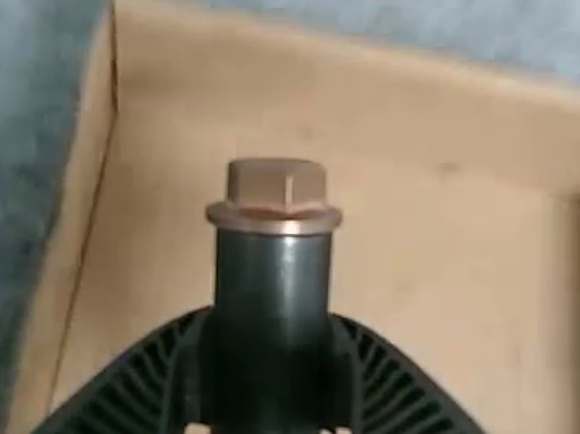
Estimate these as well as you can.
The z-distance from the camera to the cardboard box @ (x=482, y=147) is 19.5 centimetres.
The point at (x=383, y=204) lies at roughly 21.0 centimetres from the camera.
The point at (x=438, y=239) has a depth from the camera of 21.1 centimetres.
